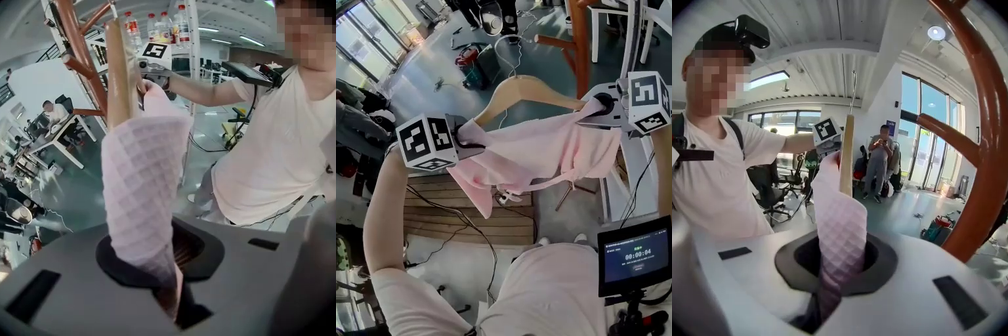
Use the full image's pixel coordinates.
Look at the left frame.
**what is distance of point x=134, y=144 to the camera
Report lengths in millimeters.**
about 59 millimeters

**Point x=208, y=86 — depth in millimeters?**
about 262 millimeters

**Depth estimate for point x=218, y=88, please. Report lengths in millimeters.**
about 265 millimeters

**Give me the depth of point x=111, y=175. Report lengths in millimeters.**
about 58 millimeters

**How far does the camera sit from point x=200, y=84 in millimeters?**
about 254 millimeters

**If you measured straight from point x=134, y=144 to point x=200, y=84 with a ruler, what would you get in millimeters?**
about 338 millimeters

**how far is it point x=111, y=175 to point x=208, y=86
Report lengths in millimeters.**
about 379 millimeters

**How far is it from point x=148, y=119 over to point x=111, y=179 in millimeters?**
about 47 millimeters

